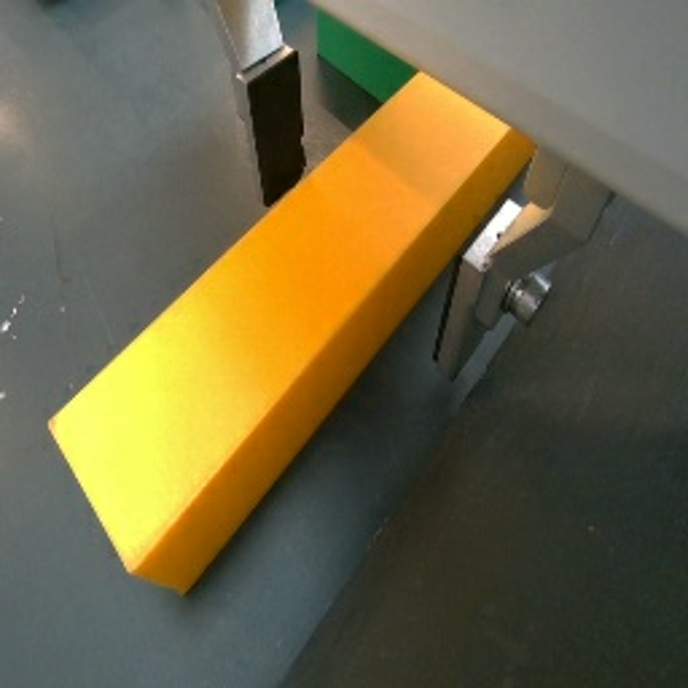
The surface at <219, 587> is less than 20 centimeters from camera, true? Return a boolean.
True
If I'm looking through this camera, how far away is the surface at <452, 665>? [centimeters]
8.1 centimeters.
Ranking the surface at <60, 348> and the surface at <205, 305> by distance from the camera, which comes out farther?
The surface at <60, 348>.
